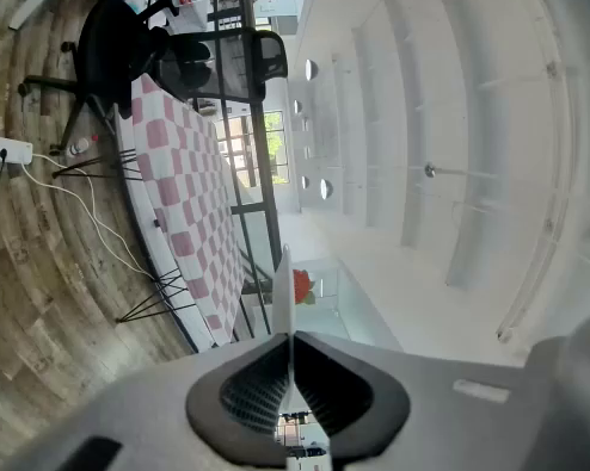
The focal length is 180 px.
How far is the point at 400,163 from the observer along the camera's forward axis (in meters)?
3.606

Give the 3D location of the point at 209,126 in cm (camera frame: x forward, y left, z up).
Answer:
(89.1, 47.6, 63.2)

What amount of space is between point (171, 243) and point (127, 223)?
92.4 cm

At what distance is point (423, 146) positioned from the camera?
3.060 meters

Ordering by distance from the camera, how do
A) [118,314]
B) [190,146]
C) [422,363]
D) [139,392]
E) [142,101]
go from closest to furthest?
[139,392]
[422,363]
[142,101]
[190,146]
[118,314]

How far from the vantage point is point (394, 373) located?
0.057 m

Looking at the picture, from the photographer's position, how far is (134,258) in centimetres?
104.5

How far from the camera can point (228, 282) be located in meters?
0.929

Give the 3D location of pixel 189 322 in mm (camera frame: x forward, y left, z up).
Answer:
(1524, 1061, -876)

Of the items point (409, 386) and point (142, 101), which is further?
point (142, 101)

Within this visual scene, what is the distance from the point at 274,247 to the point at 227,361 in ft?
4.317

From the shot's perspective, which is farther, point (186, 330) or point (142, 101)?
point (186, 330)

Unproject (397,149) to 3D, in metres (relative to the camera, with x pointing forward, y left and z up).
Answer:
(3.625, -2.294, 1.941)

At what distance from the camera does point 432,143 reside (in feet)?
9.212

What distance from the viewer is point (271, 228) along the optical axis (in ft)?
4.354

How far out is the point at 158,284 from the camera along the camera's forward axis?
1.245 m

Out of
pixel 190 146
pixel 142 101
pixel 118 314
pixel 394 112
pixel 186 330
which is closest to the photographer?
pixel 142 101

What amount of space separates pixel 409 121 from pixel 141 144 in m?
4.388

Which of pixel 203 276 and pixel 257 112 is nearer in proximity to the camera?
pixel 203 276

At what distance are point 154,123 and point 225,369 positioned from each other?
0.692 m

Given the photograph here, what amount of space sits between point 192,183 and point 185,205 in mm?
133

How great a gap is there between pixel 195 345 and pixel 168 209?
169.2 centimetres

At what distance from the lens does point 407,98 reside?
113.49 inches
